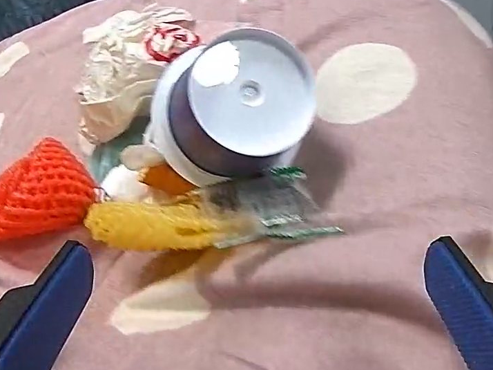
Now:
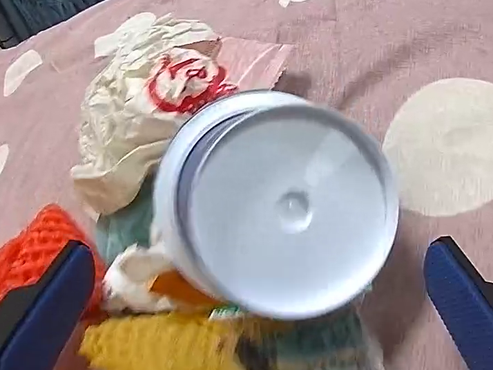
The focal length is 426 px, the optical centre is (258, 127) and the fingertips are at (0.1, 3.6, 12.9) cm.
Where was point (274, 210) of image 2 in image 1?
[238, 94]
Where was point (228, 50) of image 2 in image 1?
[200, 28]
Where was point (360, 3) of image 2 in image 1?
out of view
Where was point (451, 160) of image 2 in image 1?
[360, 91]
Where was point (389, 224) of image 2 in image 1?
[310, 106]
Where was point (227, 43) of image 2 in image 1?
[200, 23]
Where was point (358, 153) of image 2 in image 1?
[291, 64]
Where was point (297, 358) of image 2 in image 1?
[252, 195]
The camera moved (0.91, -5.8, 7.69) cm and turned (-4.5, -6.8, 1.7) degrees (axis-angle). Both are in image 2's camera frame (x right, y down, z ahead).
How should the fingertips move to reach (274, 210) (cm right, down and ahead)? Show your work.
Match in image 1: (238, 94)
Lens distortion: small
With the camera's turn undone = (238, 94) rotated by (4.5, 6.8, -1.7) degrees = (287, 60)
Shift in y = 60 - 210 = -150 px
Pixels from centre = 60 - 127 = -67 px
Depth = (focal length * move down - pixels from centre * move ahead) / shift = (426 * (-5.8) - (-67) * 7.69) / (-150) = (-2470.8 - (-515.23)) / (-150) = -1955.57 / (-150) = 13.0 cm
Right of the camera = (x - centre x) * depth / focal length = (274 - 258) * 13.0 / 426 = 0.5 cm
Down from the camera = (y - centre y) * depth / focal length = (210 - 127) * 13.0 / 426 = 2.5 cm
Offset = (right, down, depth) - fingertips = (0.5, 2.5, 13.0) - (0.1, 3.6, 12.9) = (0.4, -1.1, 0.1) cm
Between the fingers? yes
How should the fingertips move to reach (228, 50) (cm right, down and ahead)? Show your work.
Match in image 1: (200, 28)
Lens distortion: small
With the camera's turn undone = (200, 28) rotated by (4.5, 6.8, -1.7) degrees = (247, -6)
Shift in y = -6 - 50 = -56 px
Pixels from centre = -6 - 127 = -133 px
Depth = (focal length * move down - pixels from centre * move ahead) / shift = (426 * (-5.8) - (-133) * 7.69) / (-56) = (-2470.8 - (-1022.77)) / (-56) = -1448.03 / (-56) = 25.9 cm
Right of the camera = (x - centre x) * depth / focal length = (228 - 258) * 25.9 / 426 = -1.8 cm
Down from the camera = (y - centre y) * depth / focal length = (50 - 127) * 25.9 / 426 = -4.7 cm
Offset = (right, down, depth) - fingertips = (-1.8, -4.7, 25.9) - (0.1, 3.6, 12.9) = (-1.9, -8.3, 13.0) cm
Between the fingers? no
